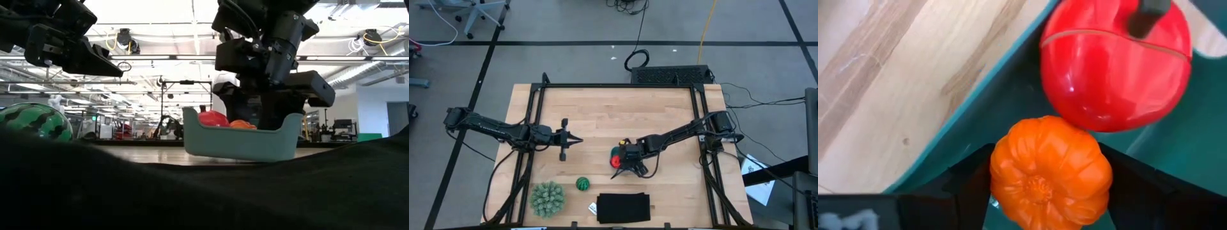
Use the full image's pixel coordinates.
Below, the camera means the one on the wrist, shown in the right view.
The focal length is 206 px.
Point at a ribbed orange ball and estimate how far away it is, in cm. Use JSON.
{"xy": [1051, 173], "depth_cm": 8.5}
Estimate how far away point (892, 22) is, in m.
0.132
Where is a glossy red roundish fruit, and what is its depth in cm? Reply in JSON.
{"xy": [1115, 63], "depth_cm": 7.6}
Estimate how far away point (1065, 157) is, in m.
0.084
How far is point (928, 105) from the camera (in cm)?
13.5
